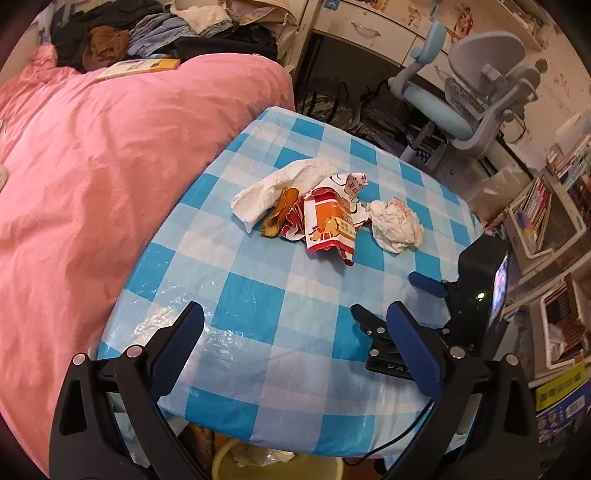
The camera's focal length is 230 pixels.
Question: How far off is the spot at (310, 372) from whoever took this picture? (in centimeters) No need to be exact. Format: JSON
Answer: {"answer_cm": 18}

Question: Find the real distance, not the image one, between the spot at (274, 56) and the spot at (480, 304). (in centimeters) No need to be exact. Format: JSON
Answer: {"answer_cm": 89}

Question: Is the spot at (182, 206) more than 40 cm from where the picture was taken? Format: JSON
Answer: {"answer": false}

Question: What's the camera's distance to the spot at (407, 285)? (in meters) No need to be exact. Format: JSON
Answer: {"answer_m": 0.26}

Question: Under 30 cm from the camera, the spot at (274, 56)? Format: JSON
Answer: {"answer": false}

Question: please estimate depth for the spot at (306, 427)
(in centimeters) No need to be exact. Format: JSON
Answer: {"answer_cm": 15}

